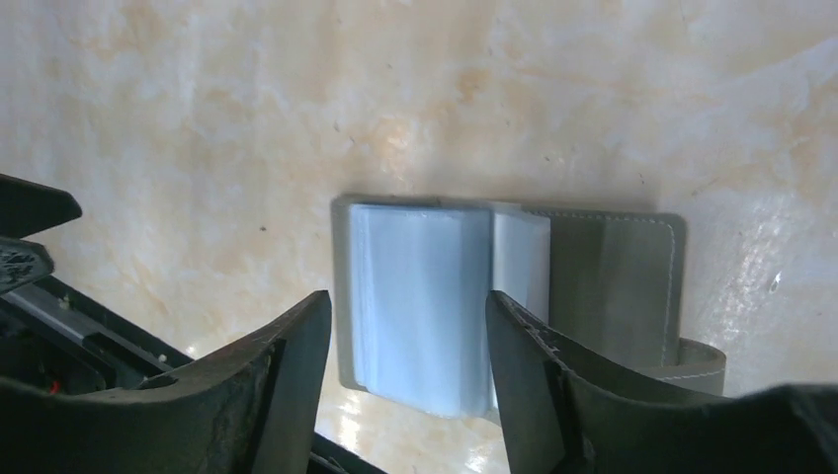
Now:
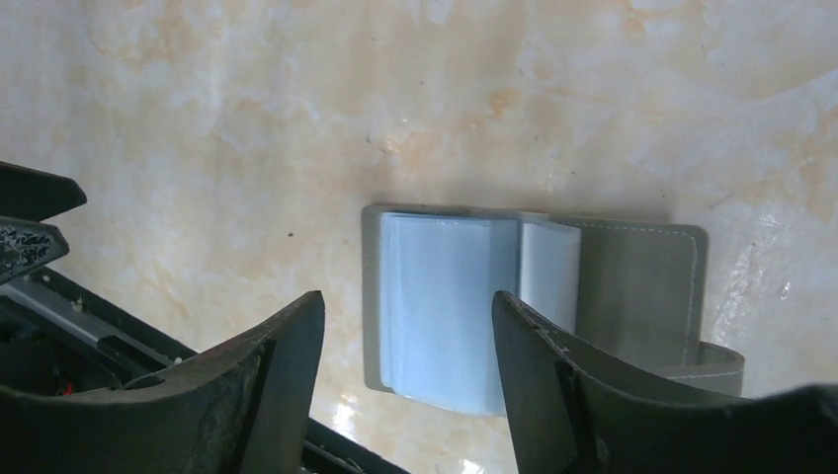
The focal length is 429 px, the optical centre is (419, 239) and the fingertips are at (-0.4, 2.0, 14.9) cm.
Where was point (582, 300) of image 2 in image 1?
[554, 294]
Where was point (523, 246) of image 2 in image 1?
[495, 238]
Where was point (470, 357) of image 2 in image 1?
[444, 356]
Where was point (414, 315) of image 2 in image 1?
[387, 312]
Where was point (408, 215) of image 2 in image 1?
[378, 207]
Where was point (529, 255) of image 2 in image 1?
[501, 247]
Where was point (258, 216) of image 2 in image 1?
[231, 210]
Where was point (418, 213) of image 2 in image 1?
[388, 205]
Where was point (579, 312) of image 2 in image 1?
[552, 307]
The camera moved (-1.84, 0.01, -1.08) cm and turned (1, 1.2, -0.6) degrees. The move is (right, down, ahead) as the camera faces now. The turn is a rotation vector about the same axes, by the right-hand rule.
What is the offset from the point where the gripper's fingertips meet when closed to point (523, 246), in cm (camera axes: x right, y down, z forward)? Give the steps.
Same point in image 1: (495, 238)
Lens distortion: small
With the camera's turn undone = (495, 238) rotated by (-1, -1.2, 0.6) degrees = (486, 246)
Parallax in x = 486 - 523 = -37 px
Pixels from centre = 486 - 419 = 67 px
Depth = (focal length * move right - pixels from centre * move ahead) / parallax = (429 * (-1.84) - 67 * (-1.08)) / (-37) = (-789.36 - (-72.36)) / (-37) = -717 / (-37) = 19.4 cm
Right of the camera = (x - centre x) * depth / focal length = (523 - 419) * 19.4 / 429 = 4.7 cm
Down from the camera = (y - centre y) * depth / focal length = (246 - 239) * 19.4 / 429 = 0.3 cm
From the fingertips = (right, down, depth) - fingertips = (4.7, 0.3, 19.4) - (-0.4, 2.0, 14.9) = (5.1, -1.7, 4.5) cm
Between the fingers? no
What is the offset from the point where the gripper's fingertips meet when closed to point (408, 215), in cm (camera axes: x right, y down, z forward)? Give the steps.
Same point in image 1: (378, 207)
Lens distortion: small
With the camera's turn undone = (378, 207) rotated by (-1, -1.2, 0.6) degrees = (369, 214)
Parallax in x = 369 - 408 = -39 px
Pixels from centre = 369 - 419 = -50 px
Depth = (focal length * move right - pixels from centre * move ahead) / parallax = (429 * (-1.84) - (-50) * (-1.08)) / (-39) = (-789.36 - 54) / (-39) = -843.36 / (-39) = 21.6 cm
Right of the camera = (x - centre x) * depth / focal length = (408 - 419) * 21.6 / 429 = -0.6 cm
Down from the camera = (y - centre y) * depth / focal length = (215 - 239) * 21.6 / 429 = -1.2 cm
From the fingertips = (right, down, depth) - fingertips = (-0.6, -1.2, 21.6) - (-0.4, 2.0, 14.9) = (-0.2, -3.2, 6.7) cm
Between the fingers? no
